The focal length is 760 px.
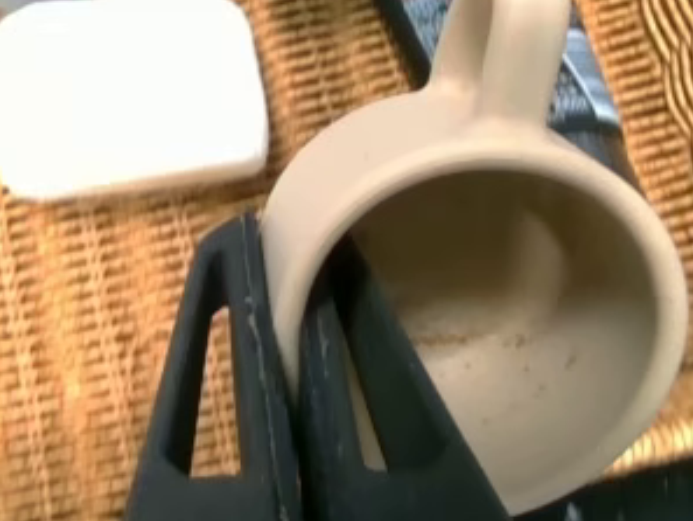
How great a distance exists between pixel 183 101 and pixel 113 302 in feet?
0.221

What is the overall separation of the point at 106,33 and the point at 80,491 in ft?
0.456

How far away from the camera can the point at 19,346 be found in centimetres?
22.3

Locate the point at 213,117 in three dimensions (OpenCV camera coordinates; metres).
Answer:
(-0.040, -0.043, 0.223)

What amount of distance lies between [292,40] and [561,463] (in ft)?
0.598

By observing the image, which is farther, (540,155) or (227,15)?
(227,15)

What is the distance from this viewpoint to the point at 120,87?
215mm

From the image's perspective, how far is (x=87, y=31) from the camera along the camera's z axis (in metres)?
0.215

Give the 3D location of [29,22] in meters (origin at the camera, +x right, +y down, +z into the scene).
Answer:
(-0.094, -0.071, 0.211)

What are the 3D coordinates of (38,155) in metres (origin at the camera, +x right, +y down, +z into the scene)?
(-0.090, -0.031, 0.209)

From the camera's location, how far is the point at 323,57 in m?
0.264

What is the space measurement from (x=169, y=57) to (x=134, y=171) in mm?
36

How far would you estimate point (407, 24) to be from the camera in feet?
0.830

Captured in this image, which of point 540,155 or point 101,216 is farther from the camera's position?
point 101,216

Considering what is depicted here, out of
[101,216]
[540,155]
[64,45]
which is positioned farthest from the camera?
[101,216]

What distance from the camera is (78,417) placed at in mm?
224

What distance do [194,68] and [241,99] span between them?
0.017 m

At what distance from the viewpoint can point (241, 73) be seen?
227 millimetres

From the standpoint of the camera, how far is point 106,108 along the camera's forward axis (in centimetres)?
21.4

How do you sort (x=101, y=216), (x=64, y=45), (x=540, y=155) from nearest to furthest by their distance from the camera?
(x=540, y=155)
(x=64, y=45)
(x=101, y=216)

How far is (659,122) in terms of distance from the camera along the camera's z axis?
0.945 ft

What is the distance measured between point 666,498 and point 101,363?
19.2 centimetres
